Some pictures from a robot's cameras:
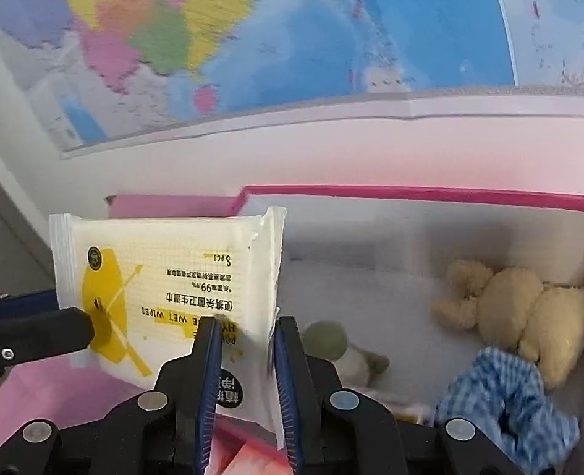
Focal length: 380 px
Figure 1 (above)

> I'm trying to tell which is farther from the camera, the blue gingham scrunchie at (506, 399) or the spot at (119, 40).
the spot at (119, 40)
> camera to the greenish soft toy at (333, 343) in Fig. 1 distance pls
21.1 cm
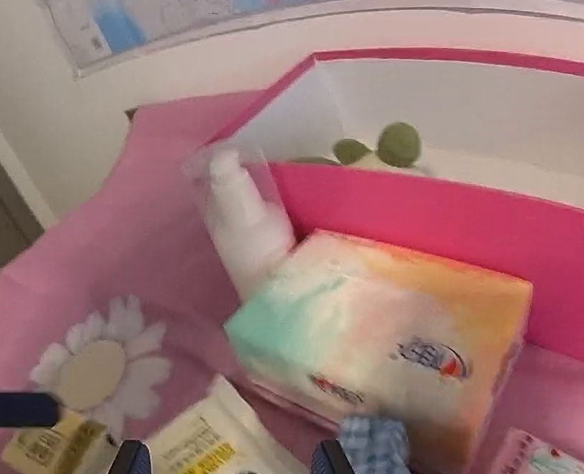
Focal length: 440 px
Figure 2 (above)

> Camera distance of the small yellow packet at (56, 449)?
20.2 cm
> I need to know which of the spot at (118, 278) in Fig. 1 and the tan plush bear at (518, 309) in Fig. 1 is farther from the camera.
the tan plush bear at (518, 309) in Fig. 1
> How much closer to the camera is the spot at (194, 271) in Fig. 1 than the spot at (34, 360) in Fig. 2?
17.7 cm
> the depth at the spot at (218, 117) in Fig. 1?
35.2 cm
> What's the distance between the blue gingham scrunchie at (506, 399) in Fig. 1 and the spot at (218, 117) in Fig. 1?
33.1 cm
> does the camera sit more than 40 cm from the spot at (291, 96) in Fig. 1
no
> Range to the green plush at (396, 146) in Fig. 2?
27.0 cm
